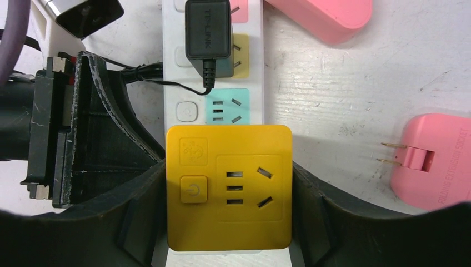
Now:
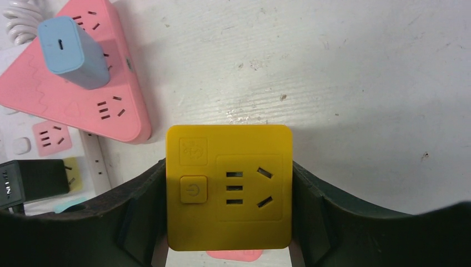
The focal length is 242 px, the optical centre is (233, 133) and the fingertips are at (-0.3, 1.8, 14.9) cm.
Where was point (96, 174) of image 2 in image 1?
[264, 66]
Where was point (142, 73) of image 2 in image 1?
out of view
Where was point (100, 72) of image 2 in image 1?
out of view
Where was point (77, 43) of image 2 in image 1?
out of view
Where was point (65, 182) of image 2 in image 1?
[232, 63]
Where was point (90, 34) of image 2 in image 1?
out of view
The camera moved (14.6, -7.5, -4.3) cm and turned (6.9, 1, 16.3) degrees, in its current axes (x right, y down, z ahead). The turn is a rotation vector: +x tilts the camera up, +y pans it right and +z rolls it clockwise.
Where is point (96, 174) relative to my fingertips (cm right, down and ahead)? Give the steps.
Match in image 1: (264, 66)
Lens distortion: small
Corrected for the turn = (264, 66) rotated by (-6.9, -1, -16.3) degrees = (244, 91)
Parallax in x = 244 - 96 = 148 px
Pixels from centre = 244 - 233 = 11 px
Depth = (focal length · move right - pixels from centre · move ahead) / parallax = (242 · 14.6 - 11 · (-4.3)) / 148 = (3533.2 - (-47.3)) / 148 = 3580.5 / 148 = 24.2 cm
Right of the camera ≈ -13.9 cm
Down from the camera ≈ 4.2 cm
From the fingertips = (right, down, depth) - fingertips = (-13.9, 4.2, 24.2) - (-0.3, 1.8, 14.9) = (-13.6, 2.4, 9.3) cm
Is that point where the fingertips would close? no
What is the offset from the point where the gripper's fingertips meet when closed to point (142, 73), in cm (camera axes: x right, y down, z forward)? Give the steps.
Match in image 1: out of view, so can't triangulate
Estimated depth ≈ 24.2 cm
Right of the camera = (x - centre x) · depth / focal length = (142 - 233) · 24.2 / 242 = -9.1 cm
Down from the camera = (y - centre y) · depth / focal length = (73 - 133) · 24.2 / 242 = -6.0 cm
From the fingertips = (right, down, depth) - fingertips = (-9.1, -6.0, 24.2) - (-0.3, 1.8, 14.9) = (-8.8, -7.8, 9.3) cm
Is that point where the fingertips would close? no
